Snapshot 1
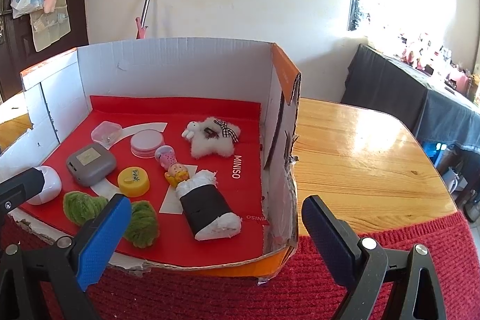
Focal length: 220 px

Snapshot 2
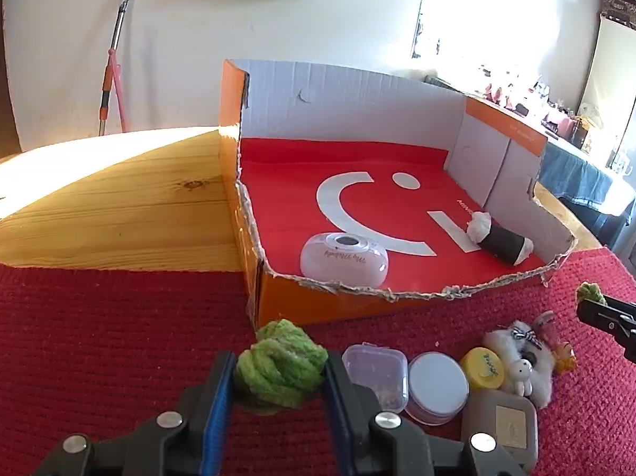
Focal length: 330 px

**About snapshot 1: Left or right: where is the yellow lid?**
left

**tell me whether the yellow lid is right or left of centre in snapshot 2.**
right

